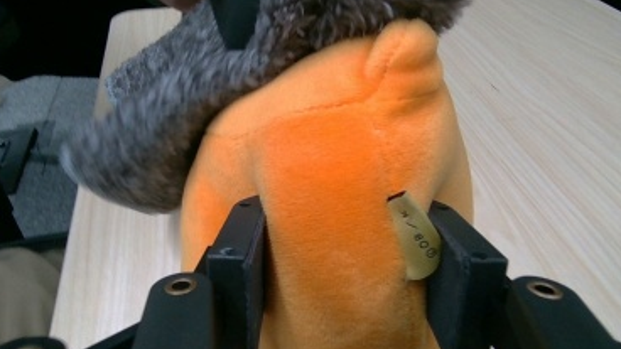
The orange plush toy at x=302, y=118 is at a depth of 9.6 centimeters.
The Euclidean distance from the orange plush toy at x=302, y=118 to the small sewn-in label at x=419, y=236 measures 4.2 centimeters.
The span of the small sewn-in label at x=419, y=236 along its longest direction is 1.9 centimeters.
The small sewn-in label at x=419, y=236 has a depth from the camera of 7.9 centimeters.
